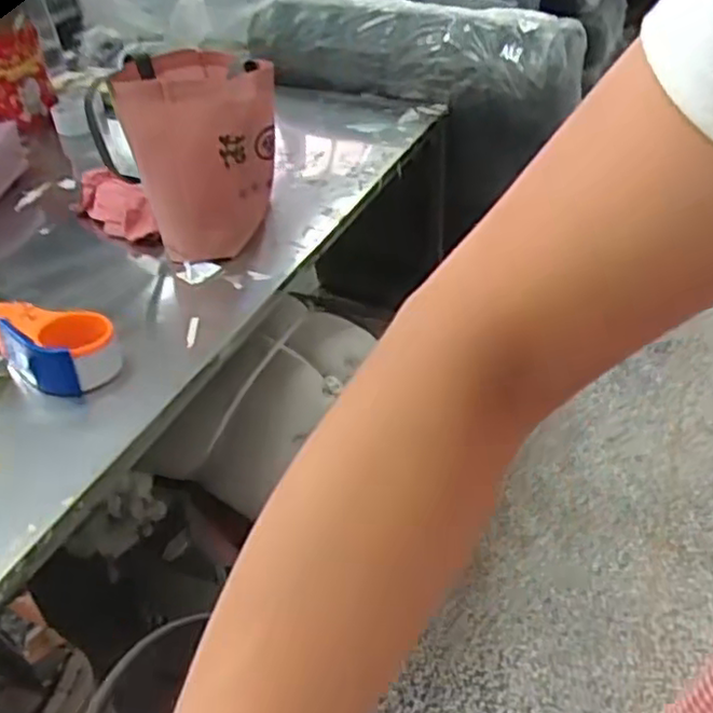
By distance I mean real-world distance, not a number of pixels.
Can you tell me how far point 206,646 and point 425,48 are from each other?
142.8cm

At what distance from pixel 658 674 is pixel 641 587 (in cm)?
16.1

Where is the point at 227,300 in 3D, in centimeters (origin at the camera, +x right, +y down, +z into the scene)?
(-16.3, -7.1, 93.1)

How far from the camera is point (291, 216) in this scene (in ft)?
3.572

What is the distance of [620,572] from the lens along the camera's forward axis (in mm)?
1352

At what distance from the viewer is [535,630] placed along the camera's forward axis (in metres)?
1.274

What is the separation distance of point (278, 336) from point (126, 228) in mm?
265

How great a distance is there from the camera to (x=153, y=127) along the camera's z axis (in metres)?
0.908

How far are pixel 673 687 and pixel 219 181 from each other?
3.487 feet

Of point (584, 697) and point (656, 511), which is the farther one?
point (656, 511)

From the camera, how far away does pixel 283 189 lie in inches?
43.27

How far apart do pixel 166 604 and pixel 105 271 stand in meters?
0.572

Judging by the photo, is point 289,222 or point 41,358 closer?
point 41,358

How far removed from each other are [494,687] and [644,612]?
0.315 m

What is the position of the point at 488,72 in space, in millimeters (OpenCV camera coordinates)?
(242, -521, 1354)

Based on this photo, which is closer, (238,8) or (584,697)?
(584,697)

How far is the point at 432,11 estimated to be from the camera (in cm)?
141.9

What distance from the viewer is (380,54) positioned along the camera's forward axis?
1489mm

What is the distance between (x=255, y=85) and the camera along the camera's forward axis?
93.6 cm

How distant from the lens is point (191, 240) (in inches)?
39.92

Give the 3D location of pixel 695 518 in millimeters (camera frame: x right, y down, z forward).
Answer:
(659, 315, 1436)

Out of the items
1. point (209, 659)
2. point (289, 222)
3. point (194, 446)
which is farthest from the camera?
point (289, 222)

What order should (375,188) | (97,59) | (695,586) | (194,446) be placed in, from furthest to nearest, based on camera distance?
(97,59) → (695,586) → (375,188) → (194,446)
